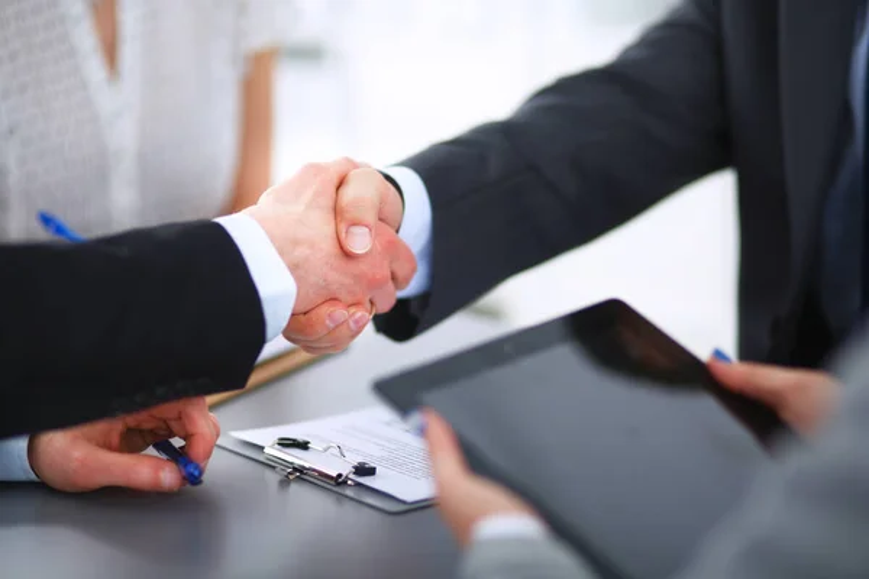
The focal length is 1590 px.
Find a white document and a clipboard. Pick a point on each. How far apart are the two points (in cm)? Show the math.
White document: at (362, 446), depth ≈ 132.2 cm
Clipboard: at (339, 489), depth ≈ 124.1 cm
Difference in the image plane ≈ 3.0 cm
Depth difference = 132.2 − 124.1 = 8.1 cm
Distance = √(difference in the image plane² + depth difference²) = √(3.0² + 8.1²) = 8.6 cm
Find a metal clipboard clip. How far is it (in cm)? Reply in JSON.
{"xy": [312, 469], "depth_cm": 126.3}
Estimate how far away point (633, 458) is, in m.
1.047
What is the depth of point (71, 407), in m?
1.153
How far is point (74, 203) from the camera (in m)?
1.970
